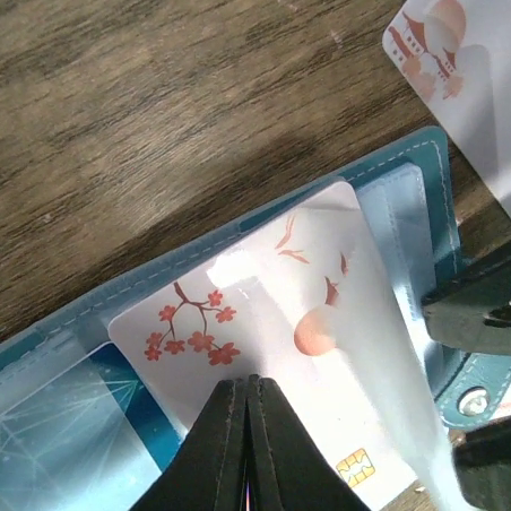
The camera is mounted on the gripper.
With respect to the fingertips, the white card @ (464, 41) shows up on the right side of the frame.
The vertical direction in the image that takes the gripper toward the white card is up.
